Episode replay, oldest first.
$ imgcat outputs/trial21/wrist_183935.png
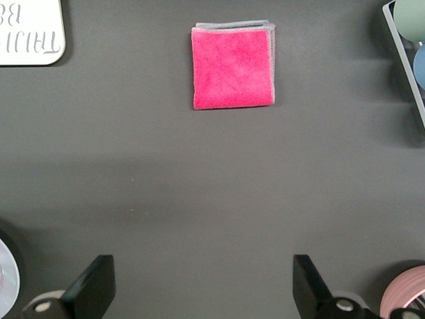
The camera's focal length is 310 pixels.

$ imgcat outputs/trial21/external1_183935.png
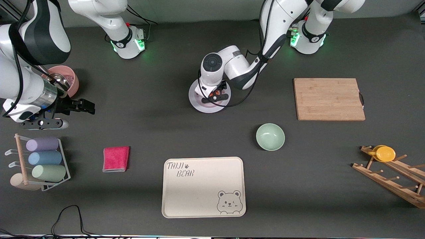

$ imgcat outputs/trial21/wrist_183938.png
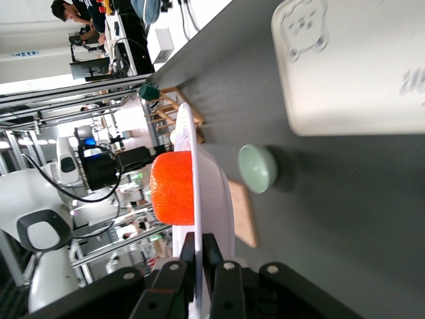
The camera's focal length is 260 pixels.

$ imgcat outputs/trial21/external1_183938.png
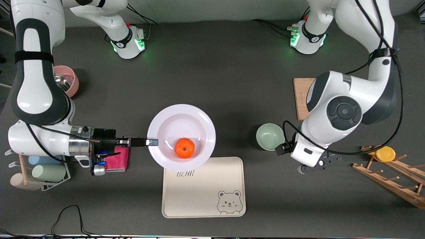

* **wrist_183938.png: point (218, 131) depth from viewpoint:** 92.7 cm
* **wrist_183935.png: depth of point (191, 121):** 47.5 cm
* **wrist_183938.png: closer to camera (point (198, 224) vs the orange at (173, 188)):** point (198, 224)
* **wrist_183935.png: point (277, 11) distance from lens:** 43.7 cm
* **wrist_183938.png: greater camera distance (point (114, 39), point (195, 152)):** point (114, 39)
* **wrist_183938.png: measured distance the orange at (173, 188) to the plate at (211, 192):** 3.9 cm
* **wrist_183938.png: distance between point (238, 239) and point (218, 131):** 44.6 cm
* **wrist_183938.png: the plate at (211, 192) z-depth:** 17.1 cm
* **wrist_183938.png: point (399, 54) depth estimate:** 35.4 cm
